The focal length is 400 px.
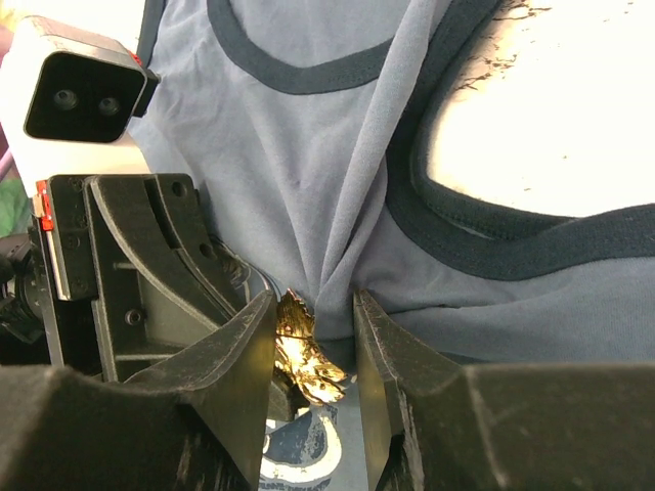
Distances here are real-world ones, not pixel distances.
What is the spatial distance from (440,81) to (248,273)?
0.415 feet

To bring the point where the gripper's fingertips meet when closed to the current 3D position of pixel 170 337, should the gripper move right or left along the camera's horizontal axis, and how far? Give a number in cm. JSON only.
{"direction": "left", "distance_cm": 6.1}

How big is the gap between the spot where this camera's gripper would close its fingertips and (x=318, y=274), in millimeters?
22

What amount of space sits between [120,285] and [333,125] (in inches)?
4.55

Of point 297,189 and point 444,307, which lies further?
point 297,189

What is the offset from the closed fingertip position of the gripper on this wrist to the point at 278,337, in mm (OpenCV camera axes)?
(-13, 14, 3)

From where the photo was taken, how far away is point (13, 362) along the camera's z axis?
214 mm

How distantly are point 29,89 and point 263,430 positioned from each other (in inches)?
6.27

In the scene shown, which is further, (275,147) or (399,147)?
(275,147)

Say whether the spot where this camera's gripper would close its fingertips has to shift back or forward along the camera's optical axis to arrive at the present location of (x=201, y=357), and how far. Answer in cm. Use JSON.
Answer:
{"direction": "back", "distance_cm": 6.3}

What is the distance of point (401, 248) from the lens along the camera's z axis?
16.4cm

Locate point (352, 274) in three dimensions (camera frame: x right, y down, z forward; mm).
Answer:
(9, 11, 160)

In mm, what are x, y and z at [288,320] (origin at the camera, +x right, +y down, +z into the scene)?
(-16, 28, 155)

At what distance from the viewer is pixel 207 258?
18.0 centimetres

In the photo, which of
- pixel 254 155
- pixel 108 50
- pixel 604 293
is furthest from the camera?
pixel 254 155

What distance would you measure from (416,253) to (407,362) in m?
0.086

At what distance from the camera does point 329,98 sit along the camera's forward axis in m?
0.190

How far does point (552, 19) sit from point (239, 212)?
0.508ft

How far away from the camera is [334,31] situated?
19.2cm

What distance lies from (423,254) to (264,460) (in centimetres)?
13.4

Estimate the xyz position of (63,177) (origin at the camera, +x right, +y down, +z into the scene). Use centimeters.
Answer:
(-10.4, -2.8, 15.6)

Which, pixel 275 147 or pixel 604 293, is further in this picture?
pixel 275 147

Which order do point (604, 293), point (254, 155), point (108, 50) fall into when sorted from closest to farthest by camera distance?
point (604, 293), point (108, 50), point (254, 155)

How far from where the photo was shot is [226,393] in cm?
7.6

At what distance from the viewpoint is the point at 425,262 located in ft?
0.525

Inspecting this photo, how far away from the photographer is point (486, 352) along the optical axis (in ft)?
0.489

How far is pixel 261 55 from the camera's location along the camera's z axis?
21.7cm
